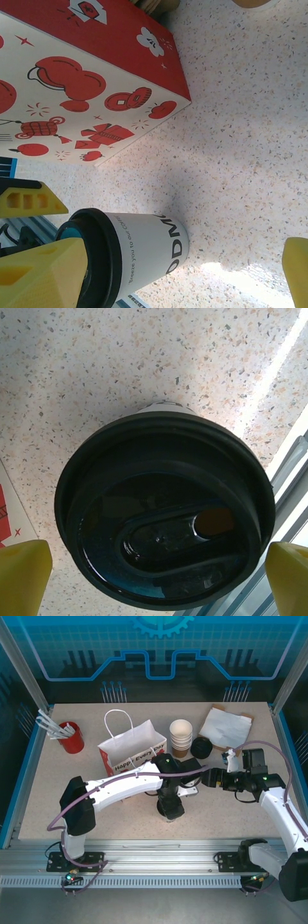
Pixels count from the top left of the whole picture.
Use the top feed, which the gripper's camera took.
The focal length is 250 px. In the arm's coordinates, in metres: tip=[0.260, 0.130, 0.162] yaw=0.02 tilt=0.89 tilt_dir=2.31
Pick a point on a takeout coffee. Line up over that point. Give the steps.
Takeout coffee: at (140, 250)
Going straight down, the gripper lands at: (299, 220)
Offset right in the picture ≈ -0.109 m
Offset up in the picture ≈ -0.025 m
Picture right, in the arm's axes = (cos(yaw), sin(yaw)) = (cos(0.02), sin(0.02)) = (1.000, 0.020)
Picture up, in the arm's axes = (-sin(yaw), cos(yaw)) = (-0.020, 1.000)
Move = offset right × picture right + offset up × picture up = -0.109 × (1.000, 0.020) + (-0.025) × (-0.020, 1.000) = (-0.108, -0.027) m
Target = tip + move = (0.260, 0.130) + (-0.108, -0.027) = (0.152, 0.103) m
Length of the move = √((-0.108)² + (-0.027)²) = 0.111 m
Lined up already (within 0.02 m)? 0.111 ≥ 0.02, so no
